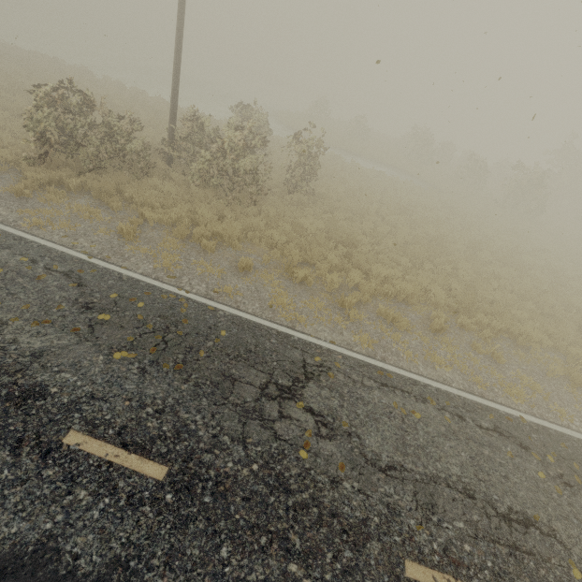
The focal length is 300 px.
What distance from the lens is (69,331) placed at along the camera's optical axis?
18.2 feet

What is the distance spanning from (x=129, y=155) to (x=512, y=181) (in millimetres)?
25009

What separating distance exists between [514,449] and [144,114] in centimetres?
2367

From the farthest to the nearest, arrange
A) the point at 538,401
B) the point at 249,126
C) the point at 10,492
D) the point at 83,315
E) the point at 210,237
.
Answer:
the point at 249,126 → the point at 210,237 → the point at 538,401 → the point at 83,315 → the point at 10,492

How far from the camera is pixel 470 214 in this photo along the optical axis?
1938cm

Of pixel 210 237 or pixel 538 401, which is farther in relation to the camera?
pixel 210 237

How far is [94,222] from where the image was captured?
888 centimetres

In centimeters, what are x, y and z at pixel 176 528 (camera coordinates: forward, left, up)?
(374, 143, -297)

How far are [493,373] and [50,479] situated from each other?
30.8 feet

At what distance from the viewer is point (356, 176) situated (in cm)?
1969

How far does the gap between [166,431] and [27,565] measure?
1.83m

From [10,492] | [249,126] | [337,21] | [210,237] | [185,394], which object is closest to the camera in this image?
[10,492]

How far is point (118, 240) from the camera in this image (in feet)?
27.7

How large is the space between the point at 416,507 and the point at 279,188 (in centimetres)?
1315

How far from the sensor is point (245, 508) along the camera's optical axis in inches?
160

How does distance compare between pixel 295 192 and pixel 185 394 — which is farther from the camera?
pixel 295 192

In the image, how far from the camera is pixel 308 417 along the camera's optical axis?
17.6 feet

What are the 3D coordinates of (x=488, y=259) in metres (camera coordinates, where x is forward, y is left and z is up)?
(14.47, -9.63, 1.53)

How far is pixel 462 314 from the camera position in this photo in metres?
10.1

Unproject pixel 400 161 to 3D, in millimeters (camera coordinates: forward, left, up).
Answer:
(27736, -10216, 12024)

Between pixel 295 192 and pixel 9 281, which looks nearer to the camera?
pixel 9 281

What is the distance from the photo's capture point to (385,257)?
11.3 meters
